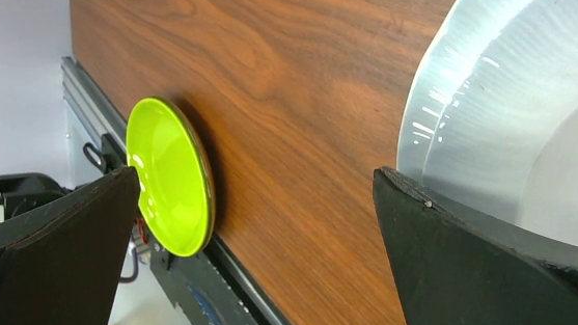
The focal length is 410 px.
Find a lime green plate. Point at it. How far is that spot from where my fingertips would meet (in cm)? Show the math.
Where the fingertips would meet: at (253, 175), depth: about 14.9 cm
Lime green plate: at (164, 150), depth: about 39.7 cm
Ahead = object depth - fingertip depth = 39.7 - 14.9 = 24.8 cm
Right of the fingertips: about -8.9 cm
Down from the fingertips: about 0.6 cm
Distance = sqrt(ahead^2 + right^2 + down^2) = sqrt(24.8^2 + (-8.9)^2 + 0.6^2) = 26.4 cm
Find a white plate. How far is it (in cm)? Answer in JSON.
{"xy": [490, 137], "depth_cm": 12.3}
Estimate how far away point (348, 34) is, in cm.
21.3
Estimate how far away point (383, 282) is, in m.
0.228
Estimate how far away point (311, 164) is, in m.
0.254
